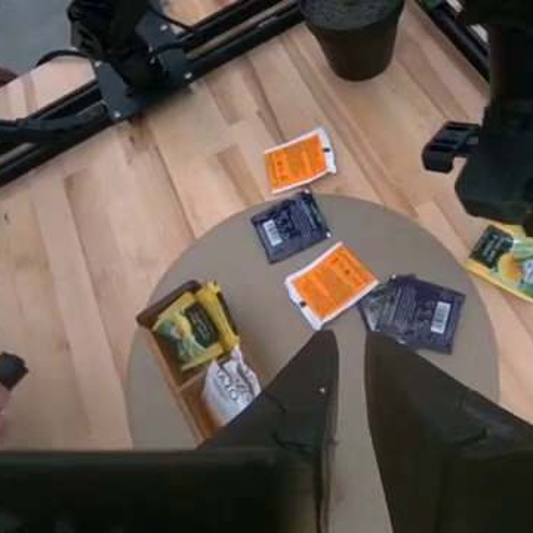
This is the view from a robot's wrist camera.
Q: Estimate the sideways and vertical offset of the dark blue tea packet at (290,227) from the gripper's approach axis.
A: 3.1 centimetres left, 8.8 centimetres down
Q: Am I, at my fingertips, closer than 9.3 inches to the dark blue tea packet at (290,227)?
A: nope
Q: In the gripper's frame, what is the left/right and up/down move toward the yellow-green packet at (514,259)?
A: 19.3 centimetres right, 10.2 centimetres down
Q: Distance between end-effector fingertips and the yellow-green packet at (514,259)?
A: approx. 41.3 centimetres
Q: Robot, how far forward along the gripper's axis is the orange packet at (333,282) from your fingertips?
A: approx. 36.9 centimetres
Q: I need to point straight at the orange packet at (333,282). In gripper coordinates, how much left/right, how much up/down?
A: 1.6 centimetres right, 13.3 centimetres down
